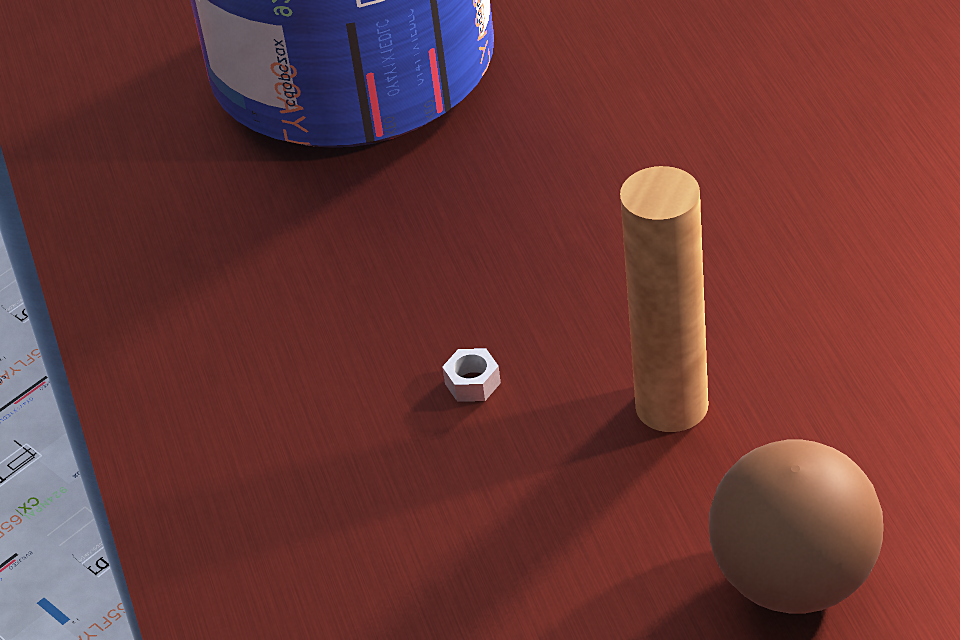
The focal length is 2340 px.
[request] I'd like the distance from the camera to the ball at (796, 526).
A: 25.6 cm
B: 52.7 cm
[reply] B
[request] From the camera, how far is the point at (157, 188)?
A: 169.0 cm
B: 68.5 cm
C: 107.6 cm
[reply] B
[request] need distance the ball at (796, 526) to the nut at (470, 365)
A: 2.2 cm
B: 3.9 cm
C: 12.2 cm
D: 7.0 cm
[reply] C
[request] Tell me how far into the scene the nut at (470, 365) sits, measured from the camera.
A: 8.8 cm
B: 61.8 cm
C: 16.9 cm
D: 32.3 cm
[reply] B
